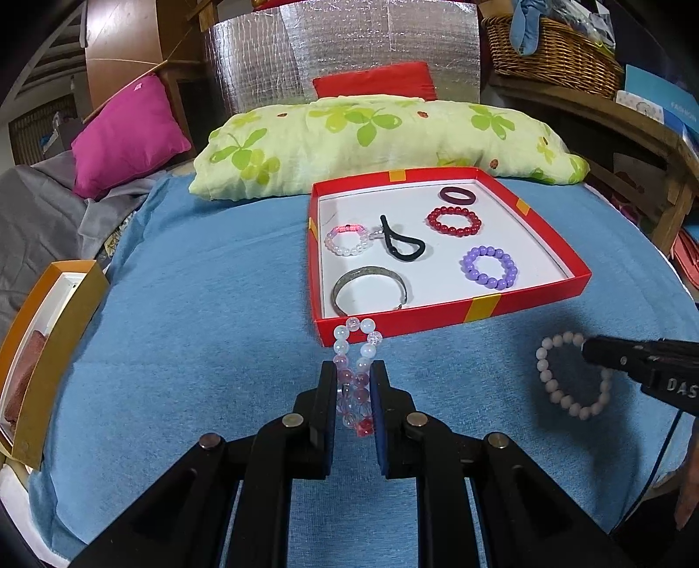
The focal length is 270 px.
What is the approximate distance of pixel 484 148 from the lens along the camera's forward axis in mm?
349

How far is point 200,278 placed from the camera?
289 mm

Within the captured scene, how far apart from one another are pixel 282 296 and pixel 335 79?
34.51 inches

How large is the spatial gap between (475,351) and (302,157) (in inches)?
14.03

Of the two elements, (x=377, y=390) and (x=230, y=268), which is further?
(x=230, y=268)

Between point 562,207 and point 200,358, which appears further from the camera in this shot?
point 562,207

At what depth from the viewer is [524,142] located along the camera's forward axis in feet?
1.148

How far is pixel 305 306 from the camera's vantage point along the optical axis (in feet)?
0.771

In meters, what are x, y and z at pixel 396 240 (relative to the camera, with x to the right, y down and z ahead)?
(0.050, -0.064, 0.279)

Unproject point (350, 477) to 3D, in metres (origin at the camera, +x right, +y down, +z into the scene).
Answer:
(0.001, 0.107, 0.137)

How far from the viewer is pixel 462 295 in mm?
217

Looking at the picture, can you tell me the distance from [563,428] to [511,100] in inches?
46.79

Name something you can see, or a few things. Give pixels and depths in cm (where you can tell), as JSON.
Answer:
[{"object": "green-patterned pillow", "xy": [375, 140], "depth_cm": 36.2}, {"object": "red tray", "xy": [455, 311], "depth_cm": 18.6}, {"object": "orange box", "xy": [57, 331]}, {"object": "clear-pink bead bracelet", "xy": [356, 349]}]

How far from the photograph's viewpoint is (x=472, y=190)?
1.150ft

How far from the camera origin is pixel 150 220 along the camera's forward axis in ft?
1.421

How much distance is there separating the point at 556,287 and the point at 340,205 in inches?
11.22

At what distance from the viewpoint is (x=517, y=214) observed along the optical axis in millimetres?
289
